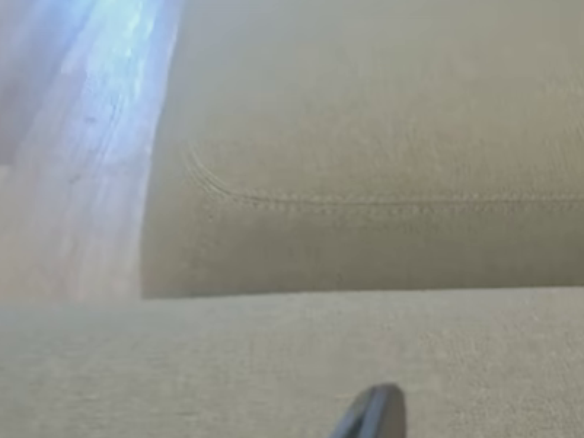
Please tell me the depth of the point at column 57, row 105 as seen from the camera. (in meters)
1.336
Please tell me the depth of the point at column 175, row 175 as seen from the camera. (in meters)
0.496
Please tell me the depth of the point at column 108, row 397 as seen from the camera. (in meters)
0.265
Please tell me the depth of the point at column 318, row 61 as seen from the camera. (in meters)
0.554
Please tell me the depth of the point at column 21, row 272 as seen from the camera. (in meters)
0.966
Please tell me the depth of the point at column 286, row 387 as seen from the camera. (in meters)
0.261
